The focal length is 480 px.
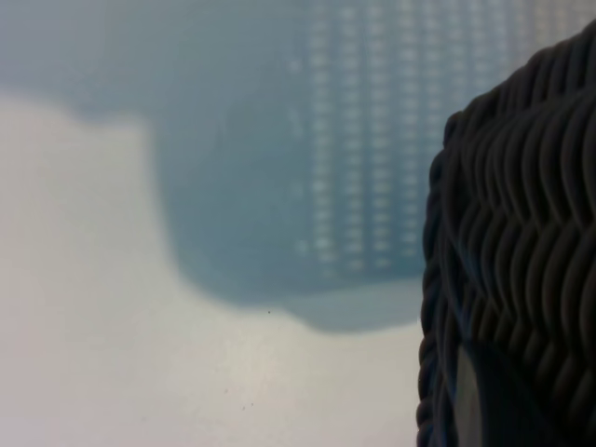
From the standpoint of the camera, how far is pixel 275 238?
284 millimetres

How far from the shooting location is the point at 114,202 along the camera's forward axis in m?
0.257

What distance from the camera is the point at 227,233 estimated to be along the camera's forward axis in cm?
27.5

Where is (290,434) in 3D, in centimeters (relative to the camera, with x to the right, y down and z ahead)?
(-0.9, 13.9, 30.2)

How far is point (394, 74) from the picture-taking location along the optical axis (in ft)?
0.921

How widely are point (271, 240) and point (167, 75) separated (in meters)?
0.107

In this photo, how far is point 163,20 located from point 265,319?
0.178 metres

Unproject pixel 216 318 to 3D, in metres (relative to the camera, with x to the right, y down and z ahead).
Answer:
(-0.051, 0.063, 0.282)

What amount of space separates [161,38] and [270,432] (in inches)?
9.37

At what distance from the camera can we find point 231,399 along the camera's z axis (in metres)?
0.291

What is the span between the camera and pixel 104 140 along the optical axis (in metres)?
0.252

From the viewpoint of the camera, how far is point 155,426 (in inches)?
10.94

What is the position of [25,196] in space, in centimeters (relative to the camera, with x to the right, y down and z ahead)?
(-14.0, -0.8, 24.3)

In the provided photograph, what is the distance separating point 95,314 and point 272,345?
4.05 inches

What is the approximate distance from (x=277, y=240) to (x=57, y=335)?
0.128 meters

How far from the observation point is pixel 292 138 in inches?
11.05

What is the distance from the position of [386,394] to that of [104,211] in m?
0.206

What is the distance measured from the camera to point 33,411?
257mm
